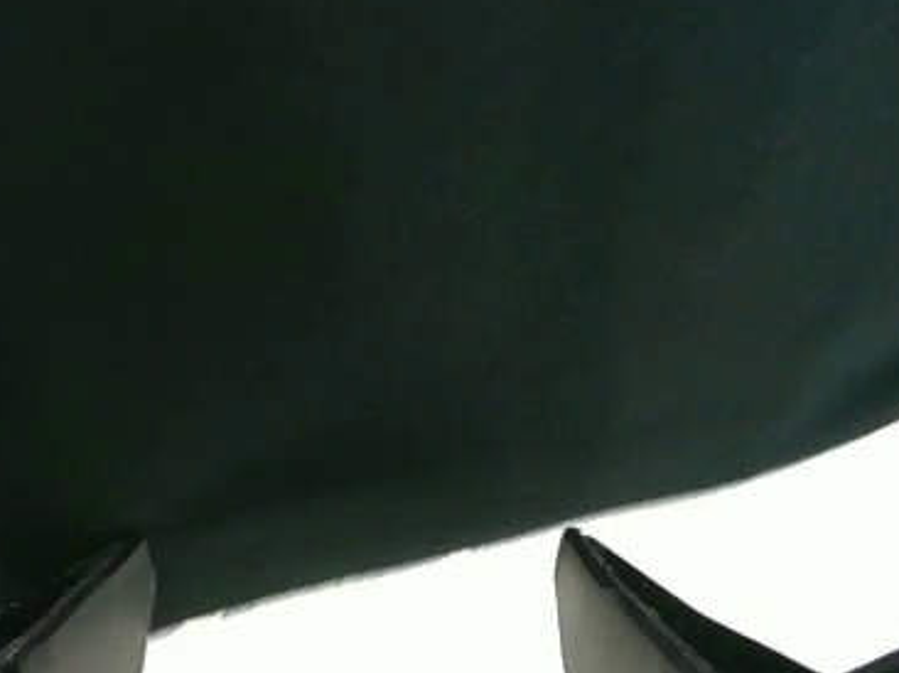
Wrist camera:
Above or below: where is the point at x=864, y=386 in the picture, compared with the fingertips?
Above.
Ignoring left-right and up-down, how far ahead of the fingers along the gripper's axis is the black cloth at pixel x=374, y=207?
About 4.3 centimeters.
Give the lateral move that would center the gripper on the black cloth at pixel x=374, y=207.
0.4 centimeters to the right.
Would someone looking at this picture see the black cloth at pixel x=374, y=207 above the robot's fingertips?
Yes.
